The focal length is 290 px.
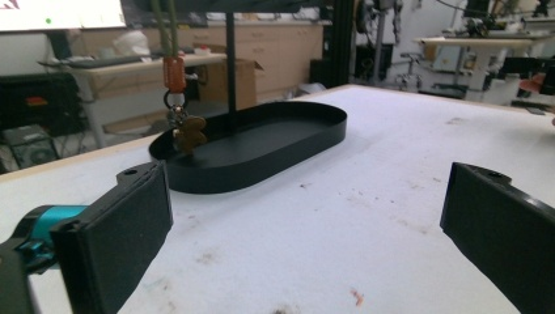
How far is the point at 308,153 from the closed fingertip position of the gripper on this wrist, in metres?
0.244

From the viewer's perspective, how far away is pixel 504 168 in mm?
329

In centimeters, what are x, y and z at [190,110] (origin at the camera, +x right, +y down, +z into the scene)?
(-39.7, -21.1, 128.9)

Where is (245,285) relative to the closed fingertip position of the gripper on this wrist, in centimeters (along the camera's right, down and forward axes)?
(-3.1, 7.8, 7.3)

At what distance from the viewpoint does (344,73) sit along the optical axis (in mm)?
2293

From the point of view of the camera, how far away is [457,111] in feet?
1.762

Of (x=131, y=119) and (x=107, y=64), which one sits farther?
(x=131, y=119)

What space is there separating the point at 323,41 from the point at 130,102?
2.573 meters

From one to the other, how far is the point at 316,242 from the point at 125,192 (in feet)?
0.584

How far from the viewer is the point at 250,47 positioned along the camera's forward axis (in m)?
2.835

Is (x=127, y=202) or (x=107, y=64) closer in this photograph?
(x=127, y=202)

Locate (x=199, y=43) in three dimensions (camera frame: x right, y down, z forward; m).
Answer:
(-0.623, -0.903, 2.257)

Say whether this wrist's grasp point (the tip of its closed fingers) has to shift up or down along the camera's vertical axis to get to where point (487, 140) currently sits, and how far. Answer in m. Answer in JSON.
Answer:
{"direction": "up", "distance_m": 0.031}

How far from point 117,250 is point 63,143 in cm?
267.3

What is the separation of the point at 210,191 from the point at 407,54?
4.360m

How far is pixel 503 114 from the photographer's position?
521 mm

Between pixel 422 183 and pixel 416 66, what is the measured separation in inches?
170.19

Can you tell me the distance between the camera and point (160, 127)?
2.244 m

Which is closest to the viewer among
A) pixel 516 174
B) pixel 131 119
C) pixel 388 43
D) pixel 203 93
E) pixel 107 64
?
pixel 516 174

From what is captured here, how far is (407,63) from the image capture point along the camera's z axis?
13.189ft

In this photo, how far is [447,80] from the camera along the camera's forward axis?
3803 millimetres

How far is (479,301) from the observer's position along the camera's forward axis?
0.567ft

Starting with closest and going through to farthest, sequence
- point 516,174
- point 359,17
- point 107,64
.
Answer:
point 516,174
point 107,64
point 359,17

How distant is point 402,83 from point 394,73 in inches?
12.22

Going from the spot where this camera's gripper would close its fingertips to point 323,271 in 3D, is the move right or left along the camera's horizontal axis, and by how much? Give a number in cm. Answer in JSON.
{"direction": "right", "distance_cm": 2.2}

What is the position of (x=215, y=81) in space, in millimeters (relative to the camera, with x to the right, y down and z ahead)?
(-530, -639, 2410)

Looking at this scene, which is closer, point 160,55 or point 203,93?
point 160,55
